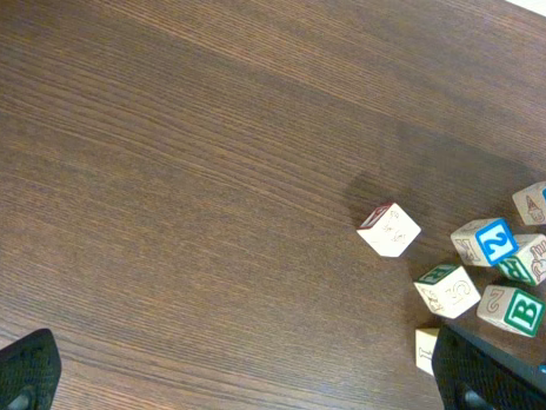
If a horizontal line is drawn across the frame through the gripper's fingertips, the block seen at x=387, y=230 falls above it.
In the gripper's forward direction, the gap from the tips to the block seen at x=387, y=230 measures 187 millimetres.
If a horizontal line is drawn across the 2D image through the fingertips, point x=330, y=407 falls below it.
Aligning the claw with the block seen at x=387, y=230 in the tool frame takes 107 millimetres right and 69 millimetres down.
